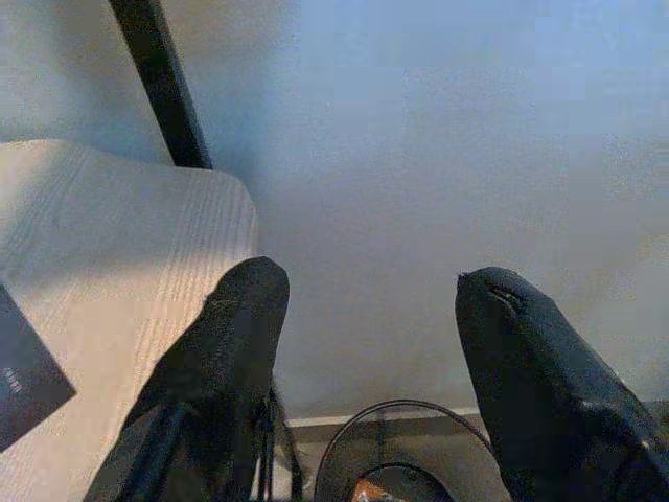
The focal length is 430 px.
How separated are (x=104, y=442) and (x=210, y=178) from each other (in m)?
0.16

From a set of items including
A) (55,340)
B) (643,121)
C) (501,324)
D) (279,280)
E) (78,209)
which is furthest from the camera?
(643,121)

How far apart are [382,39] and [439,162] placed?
0.12m

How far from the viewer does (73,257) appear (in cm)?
21.8

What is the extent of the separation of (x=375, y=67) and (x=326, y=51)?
0.04 m

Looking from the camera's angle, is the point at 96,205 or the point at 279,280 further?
the point at 96,205

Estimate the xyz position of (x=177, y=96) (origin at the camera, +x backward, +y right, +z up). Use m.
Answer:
(-0.242, -0.092, 0.088)

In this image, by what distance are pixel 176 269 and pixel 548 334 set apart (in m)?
0.18

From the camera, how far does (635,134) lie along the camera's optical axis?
35.1cm

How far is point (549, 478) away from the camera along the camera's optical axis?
64 millimetres

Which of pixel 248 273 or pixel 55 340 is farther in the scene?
pixel 55 340

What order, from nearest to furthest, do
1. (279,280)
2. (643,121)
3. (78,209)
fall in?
1. (279,280)
2. (78,209)
3. (643,121)

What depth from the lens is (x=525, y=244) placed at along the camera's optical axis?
17.35 inches

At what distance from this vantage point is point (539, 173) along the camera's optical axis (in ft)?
1.23

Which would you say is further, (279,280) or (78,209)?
(78,209)

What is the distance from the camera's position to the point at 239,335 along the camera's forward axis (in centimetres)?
7.1

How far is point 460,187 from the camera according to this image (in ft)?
1.25

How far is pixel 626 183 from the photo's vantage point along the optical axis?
0.39 m

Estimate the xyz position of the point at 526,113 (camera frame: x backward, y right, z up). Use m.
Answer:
(-0.328, 0.145, 0.106)

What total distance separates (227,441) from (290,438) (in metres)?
0.72

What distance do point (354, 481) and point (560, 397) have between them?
0.78 m

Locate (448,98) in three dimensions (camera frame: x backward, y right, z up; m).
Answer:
(-0.312, 0.081, 0.112)

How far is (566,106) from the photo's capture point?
0.33m
